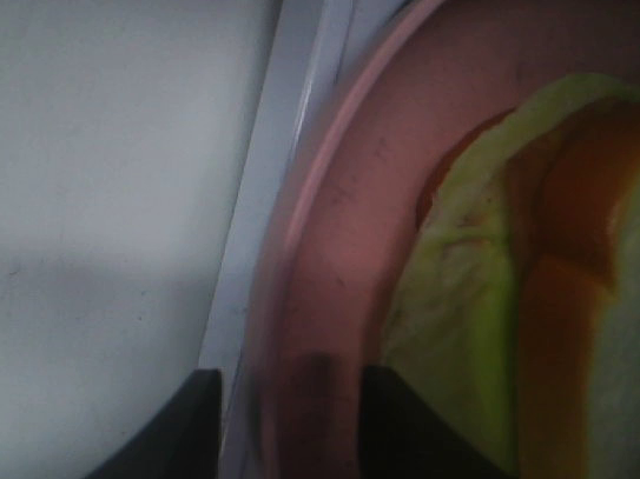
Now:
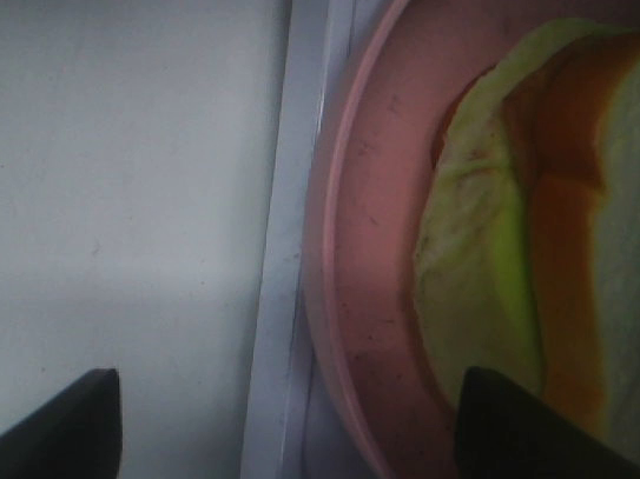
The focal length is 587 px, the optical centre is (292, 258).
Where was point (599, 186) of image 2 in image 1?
[608, 281]
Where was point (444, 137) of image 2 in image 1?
[434, 195]
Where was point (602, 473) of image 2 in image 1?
on the gripper
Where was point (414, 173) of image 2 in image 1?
[393, 232]
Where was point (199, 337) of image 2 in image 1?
[129, 380]
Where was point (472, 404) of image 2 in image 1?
on the gripper
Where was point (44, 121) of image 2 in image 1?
out of view
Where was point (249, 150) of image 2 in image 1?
[212, 172]
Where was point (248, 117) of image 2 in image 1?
[215, 135]
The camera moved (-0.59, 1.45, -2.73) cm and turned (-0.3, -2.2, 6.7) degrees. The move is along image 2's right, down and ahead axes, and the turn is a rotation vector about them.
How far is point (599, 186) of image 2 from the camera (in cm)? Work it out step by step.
Match in image 1: (608, 281)
Lens distortion: small
Without the rotation = (608, 281) rotated by (0.3, 2.2, -6.7) degrees = (638, 239)
Parallax in y = 239 − 186 = 53 px
Pixels from centre = 239 − 258 = -19 px
Depth = (focal length × move down − pixels from centre × move ahead) ÷ parallax = (587 × 1.45 − (-19) × (-2.73)) ÷ 53 = (851.15 − 51.87) ÷ 53 = 799.28 ÷ 53 = 15.1 cm
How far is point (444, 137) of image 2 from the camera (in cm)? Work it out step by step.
Match in image 1: (434, 195)
Lens distortion: small
Without the rotation = (434, 195) rotated by (0.3, 2.2, -6.7) degrees = (450, 174)
Parallax in y = 174 − 137 = 37 px
Pixels from centre = 174 − 258 = -84 px
Depth = (focal length × move down − pixels from centre × move ahead) ÷ parallax = (587 × 1.45 − (-84) × (-2.73)) ÷ 37 = (851.15 − 229.32) ÷ 37 = 621.83 ÷ 37 = 16.8 cm
